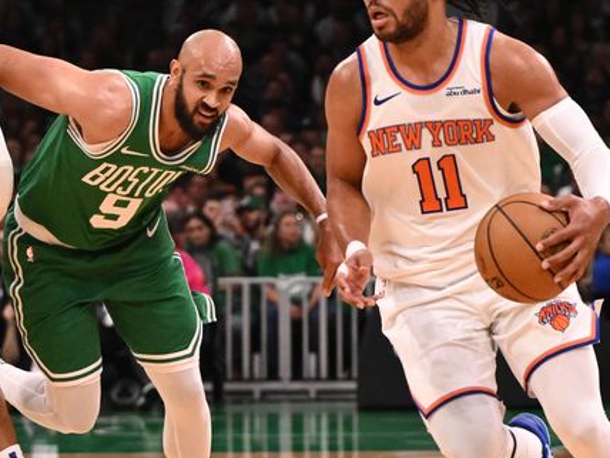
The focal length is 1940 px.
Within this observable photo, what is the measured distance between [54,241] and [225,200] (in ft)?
32.7

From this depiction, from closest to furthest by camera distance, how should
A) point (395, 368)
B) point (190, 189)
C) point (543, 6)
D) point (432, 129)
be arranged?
point (432, 129) < point (395, 368) < point (190, 189) < point (543, 6)

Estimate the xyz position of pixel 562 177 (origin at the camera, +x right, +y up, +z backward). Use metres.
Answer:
(2.15, 0.43, -16.17)

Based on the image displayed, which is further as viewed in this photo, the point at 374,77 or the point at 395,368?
the point at 395,368

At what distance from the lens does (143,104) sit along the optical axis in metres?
6.28

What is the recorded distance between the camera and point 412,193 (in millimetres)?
5993

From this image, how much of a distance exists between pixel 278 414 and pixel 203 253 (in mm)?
1659

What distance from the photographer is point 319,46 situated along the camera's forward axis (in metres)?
20.8

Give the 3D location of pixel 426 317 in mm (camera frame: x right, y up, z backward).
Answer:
(374, -271, -5957)

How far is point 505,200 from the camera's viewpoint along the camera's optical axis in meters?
5.58

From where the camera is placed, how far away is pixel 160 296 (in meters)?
6.67

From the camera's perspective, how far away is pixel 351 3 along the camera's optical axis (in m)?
21.1

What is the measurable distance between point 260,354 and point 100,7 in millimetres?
9577

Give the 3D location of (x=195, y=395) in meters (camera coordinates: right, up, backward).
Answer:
(-0.37, -0.57, -6.65)

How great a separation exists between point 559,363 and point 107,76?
1.76m

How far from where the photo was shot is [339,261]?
615 centimetres

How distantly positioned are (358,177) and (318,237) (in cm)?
37

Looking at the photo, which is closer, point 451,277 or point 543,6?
point 451,277

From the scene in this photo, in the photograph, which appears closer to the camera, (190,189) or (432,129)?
(432,129)

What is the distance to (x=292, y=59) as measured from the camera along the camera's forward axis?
2036 cm

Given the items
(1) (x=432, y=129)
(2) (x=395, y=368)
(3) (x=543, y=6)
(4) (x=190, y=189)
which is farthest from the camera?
(3) (x=543, y=6)

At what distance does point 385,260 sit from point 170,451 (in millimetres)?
1154

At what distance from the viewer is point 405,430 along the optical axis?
12629 mm
